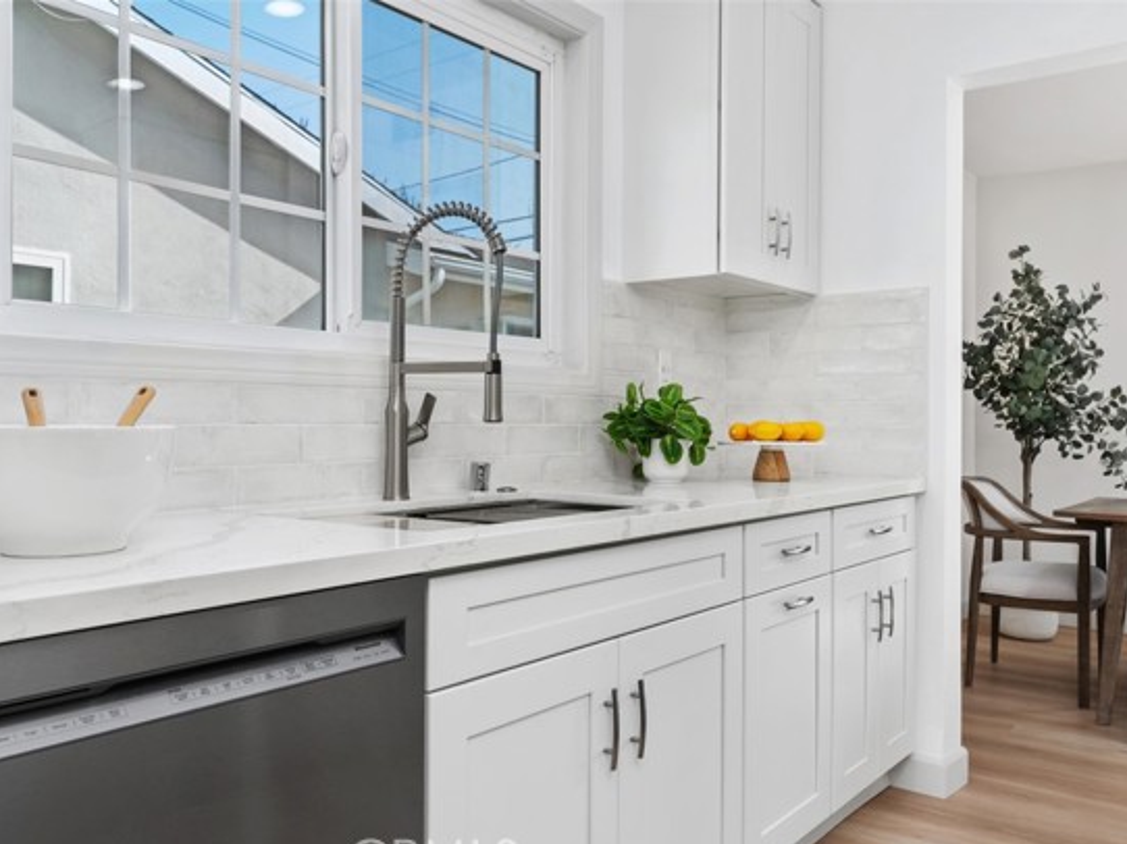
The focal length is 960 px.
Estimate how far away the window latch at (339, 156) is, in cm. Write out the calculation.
Opposite edges: (339, 131), (335, 175)
True size ≈ 9.3 cm
Size in the image = √((339 − 335)² + (175 − 131)²) = 44 px
Depth = focal length × true size / size in the image = 960 × 9.3 / 44 = 202.9 cm
